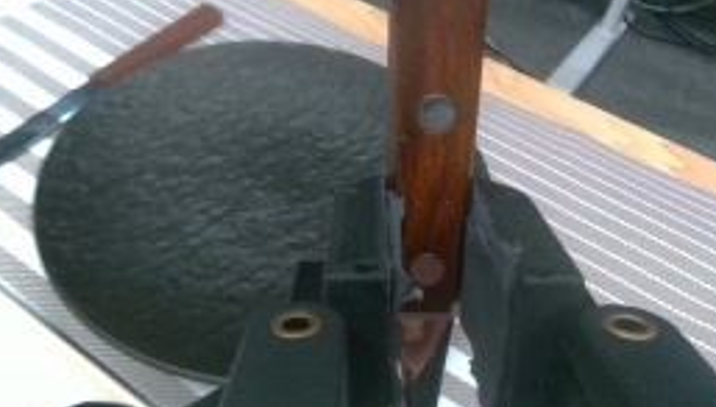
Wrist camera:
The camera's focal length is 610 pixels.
Question: What is the distance between the camera and the spot at pixel (73, 193), in inches? Just the number.
Answer: 10.7

Question: quick check: the spot at pixel (76, 110) or the spot at pixel (121, 199) closer to cam?
Answer: spot at pixel (121, 199)

Question: Camera distance of the spot at pixel (162, 321), in inches? Just the number.
Answer: 9.3

Question: Looking at this photo, what's the depth of the spot at pixel (140, 310), in inches? Just the number.
Answer: 9.4

Question: Checking: how far is the spot at pixel (104, 366) from my camera right now, in inches? Just the number.
Answer: 9.3

Question: From the viewpoint of this shot, is the spot at pixel (533, 188) under 6.3 inches away?
Answer: No.

